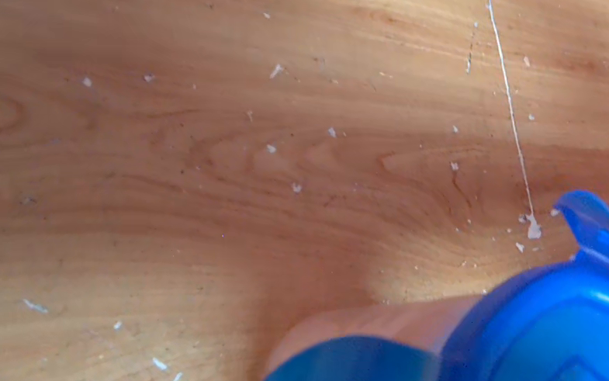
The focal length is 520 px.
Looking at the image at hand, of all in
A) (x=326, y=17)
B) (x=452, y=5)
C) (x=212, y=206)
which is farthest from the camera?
(x=452, y=5)

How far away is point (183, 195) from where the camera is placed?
0.214 m

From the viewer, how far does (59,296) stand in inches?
7.84

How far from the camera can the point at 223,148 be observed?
22.0cm

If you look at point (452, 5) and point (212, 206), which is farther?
point (452, 5)

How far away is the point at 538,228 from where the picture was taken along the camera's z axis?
26.0 centimetres

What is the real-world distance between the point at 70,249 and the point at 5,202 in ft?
0.071

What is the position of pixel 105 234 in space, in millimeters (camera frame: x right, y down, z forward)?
(-61, 13, 205)

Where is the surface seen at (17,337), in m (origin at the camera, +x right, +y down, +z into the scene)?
(-0.080, 0.040, 0.195)

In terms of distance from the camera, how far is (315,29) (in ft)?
0.785

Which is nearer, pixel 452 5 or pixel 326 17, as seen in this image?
pixel 326 17

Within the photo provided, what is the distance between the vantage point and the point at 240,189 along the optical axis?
0.720 ft

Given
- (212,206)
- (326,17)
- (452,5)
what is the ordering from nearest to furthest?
(212,206), (326,17), (452,5)

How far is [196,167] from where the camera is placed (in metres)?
0.216

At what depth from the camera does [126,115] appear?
0.213m

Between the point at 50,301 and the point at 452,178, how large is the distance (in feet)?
0.520

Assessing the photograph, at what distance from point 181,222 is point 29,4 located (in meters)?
0.083

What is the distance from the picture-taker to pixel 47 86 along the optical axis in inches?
8.17

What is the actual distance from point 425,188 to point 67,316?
0.457ft

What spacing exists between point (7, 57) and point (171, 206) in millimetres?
65

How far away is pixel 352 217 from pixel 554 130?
0.134 meters

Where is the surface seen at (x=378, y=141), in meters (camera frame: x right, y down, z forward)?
(0.034, -0.021, 0.240)
